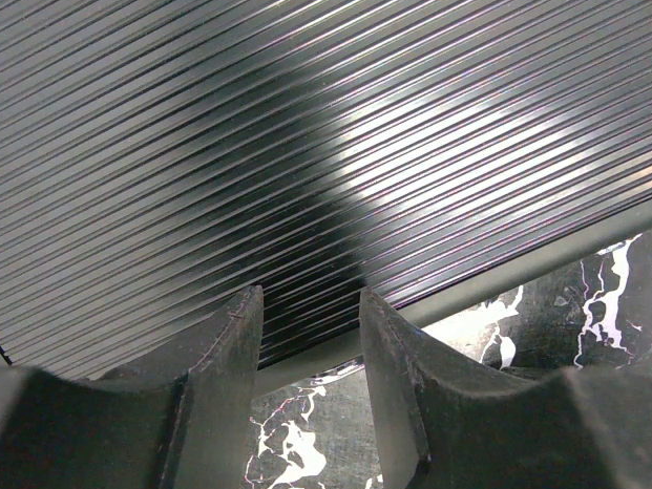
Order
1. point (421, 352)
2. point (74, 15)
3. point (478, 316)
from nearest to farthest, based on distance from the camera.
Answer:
point (421, 352) → point (74, 15) → point (478, 316)

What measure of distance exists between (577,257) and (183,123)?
0.149 meters

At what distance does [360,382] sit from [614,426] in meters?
0.210

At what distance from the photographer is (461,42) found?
0.440ft

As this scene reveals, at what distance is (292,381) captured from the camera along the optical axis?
15.9 centimetres

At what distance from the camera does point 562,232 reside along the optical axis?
149 millimetres

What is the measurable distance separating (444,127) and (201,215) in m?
0.089

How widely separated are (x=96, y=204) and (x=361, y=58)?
0.103 meters

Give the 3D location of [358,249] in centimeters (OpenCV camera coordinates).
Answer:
(1.2, 0.2, 14.8)

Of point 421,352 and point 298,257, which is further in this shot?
point 298,257

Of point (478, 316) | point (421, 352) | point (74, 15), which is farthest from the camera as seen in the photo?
point (478, 316)

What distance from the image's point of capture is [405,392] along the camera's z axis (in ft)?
0.239

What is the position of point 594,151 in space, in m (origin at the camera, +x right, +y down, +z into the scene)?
(0.093, -0.032, 0.143)

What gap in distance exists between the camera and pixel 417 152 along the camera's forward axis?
0.463ft

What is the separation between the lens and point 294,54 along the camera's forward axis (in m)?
0.133

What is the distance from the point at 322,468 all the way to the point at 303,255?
161 millimetres

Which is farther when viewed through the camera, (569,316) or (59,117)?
(569,316)

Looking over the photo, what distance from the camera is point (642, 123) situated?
14.2 centimetres

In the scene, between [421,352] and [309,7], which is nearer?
[421,352]

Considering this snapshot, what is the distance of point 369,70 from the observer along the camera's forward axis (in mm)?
135

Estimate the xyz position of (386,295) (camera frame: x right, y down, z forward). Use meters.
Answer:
(0.022, 0.019, 0.152)

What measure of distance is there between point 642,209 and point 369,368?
117 millimetres

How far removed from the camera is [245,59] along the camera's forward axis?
0.434ft
